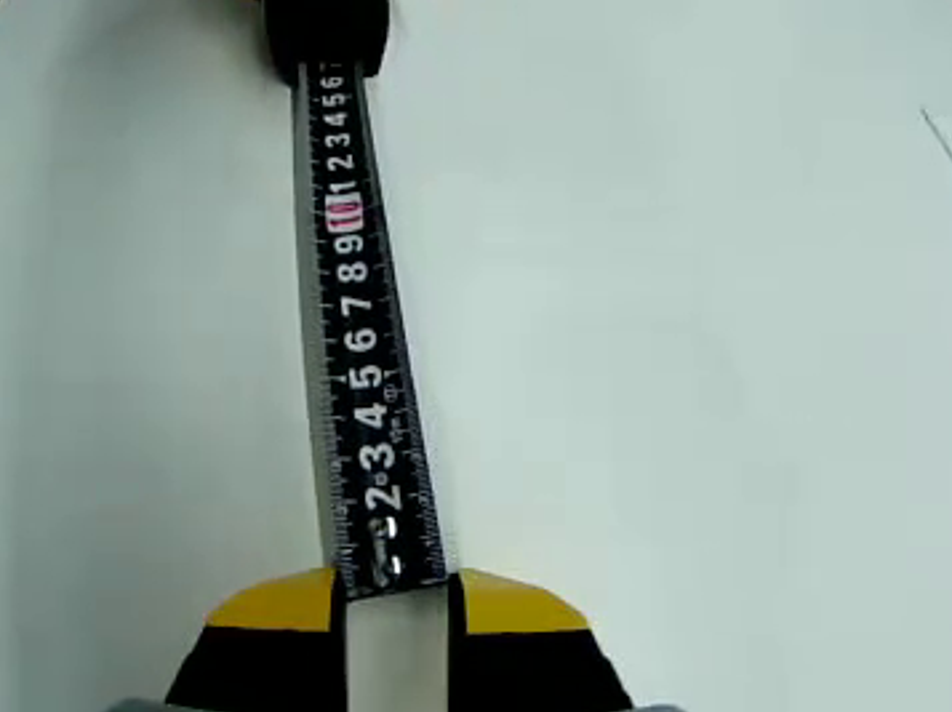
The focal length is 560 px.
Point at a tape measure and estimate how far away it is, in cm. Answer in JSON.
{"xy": [369, 425], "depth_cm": 13.2}
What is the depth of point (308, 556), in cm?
12.7
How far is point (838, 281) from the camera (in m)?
0.167
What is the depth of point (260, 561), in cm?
12.6
